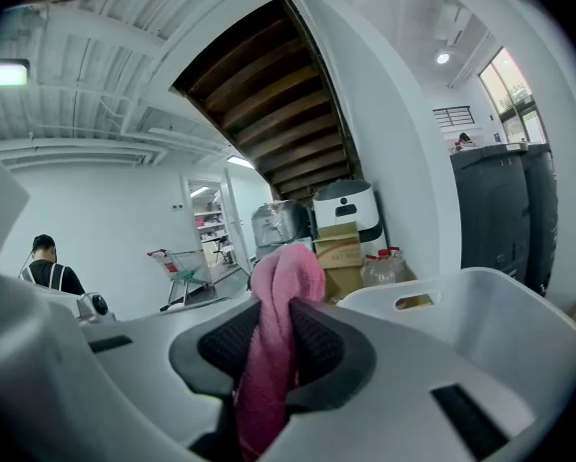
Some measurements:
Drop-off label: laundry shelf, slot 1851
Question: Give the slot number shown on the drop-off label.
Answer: Slot 1851

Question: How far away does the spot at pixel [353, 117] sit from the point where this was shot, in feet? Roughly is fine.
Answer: 4 feet

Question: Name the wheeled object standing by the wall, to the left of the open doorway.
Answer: It is a shopping cart.

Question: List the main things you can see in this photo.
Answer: In view are a pink cloth held in a gripper, a white plastic basket, a cardboard box, clear containers with red lids, a shopping cart, large dark bins, a person and the underside of a staircase.

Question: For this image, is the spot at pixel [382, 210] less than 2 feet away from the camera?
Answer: No

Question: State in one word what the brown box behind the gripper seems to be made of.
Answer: Cardboard

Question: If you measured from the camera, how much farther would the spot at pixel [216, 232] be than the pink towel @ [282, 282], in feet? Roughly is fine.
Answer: 16 feet

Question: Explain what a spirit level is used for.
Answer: A spirit level is used to check whether a surface is perfectly horizontal or vertical.

